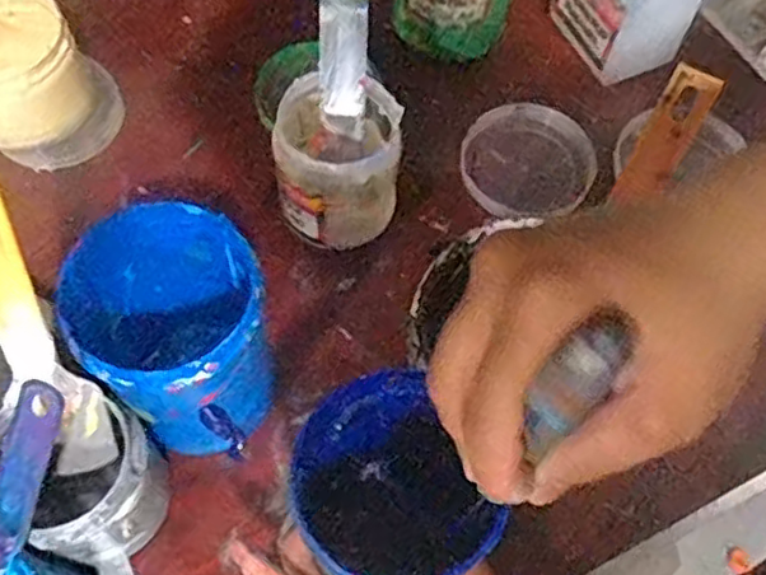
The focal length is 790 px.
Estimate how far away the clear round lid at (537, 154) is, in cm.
60.0
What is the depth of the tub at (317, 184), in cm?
53.5
